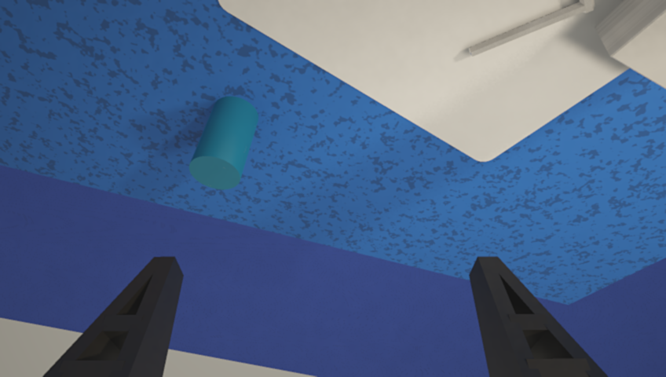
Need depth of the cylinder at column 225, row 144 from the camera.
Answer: Depth: 14.2 inches.
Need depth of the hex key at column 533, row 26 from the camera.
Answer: Depth: 12.1 inches.
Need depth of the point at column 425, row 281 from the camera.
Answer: Depth: 96.6 inches.
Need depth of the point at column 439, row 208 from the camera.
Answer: Depth: 19.8 inches.
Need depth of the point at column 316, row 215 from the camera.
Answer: Depth: 21.2 inches.
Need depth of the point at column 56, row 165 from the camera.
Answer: Depth: 20.0 inches.
